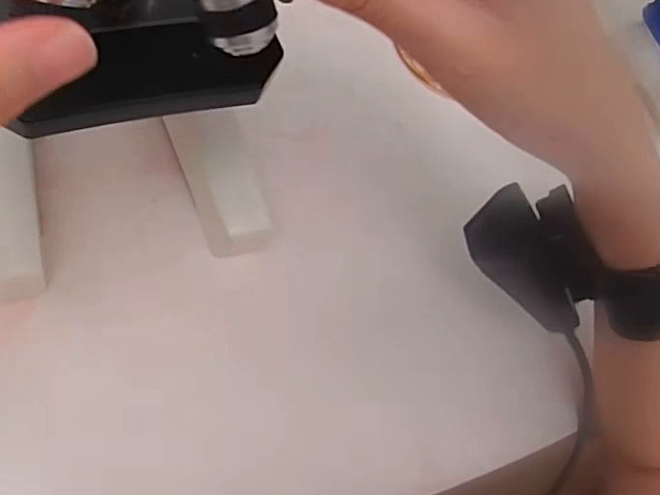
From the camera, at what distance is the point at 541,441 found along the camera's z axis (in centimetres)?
28.1

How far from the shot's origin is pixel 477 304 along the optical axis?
11.02 inches

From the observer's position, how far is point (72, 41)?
0.304 feet

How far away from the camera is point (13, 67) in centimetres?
8.6

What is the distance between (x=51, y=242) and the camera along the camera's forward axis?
21.2cm

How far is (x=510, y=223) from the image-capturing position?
233 millimetres

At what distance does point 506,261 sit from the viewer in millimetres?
233

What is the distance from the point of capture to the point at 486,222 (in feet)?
0.765
